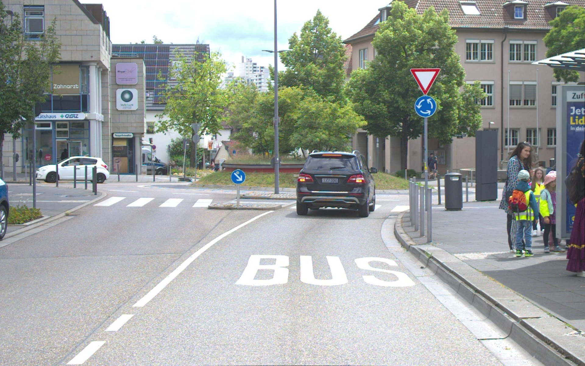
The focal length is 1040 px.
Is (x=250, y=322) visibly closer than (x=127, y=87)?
Yes

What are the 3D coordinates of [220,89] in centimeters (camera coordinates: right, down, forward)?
(-509, -641, 7528)

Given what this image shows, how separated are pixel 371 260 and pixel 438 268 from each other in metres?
1.76

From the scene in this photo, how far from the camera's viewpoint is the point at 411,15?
74.5 meters

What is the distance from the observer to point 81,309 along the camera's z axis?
424 inches

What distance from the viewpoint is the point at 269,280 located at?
1346cm

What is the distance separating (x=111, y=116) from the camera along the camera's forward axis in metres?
70.3

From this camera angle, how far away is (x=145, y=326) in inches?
381

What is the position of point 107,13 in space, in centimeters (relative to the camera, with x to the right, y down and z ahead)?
(-1166, -1045, 6653)

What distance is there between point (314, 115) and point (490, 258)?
35.1 m

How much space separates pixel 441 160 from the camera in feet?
236

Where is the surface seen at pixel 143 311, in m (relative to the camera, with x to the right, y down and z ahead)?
(-1.48, 1.33, 10.57)

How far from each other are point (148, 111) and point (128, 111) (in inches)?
57.4

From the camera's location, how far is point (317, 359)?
8.18 metres

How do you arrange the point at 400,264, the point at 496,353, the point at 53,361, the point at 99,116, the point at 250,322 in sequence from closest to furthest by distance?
the point at 53,361 → the point at 496,353 → the point at 250,322 → the point at 400,264 → the point at 99,116

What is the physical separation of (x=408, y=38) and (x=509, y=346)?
6456 cm

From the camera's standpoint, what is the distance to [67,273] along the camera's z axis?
1434 centimetres

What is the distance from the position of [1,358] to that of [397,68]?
65.6 meters

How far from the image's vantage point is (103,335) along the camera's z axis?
30.0 feet

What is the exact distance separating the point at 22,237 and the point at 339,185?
8924mm

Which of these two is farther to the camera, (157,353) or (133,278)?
(133,278)

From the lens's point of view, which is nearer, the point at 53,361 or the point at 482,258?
the point at 53,361

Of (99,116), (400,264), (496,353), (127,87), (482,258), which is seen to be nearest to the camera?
(496,353)
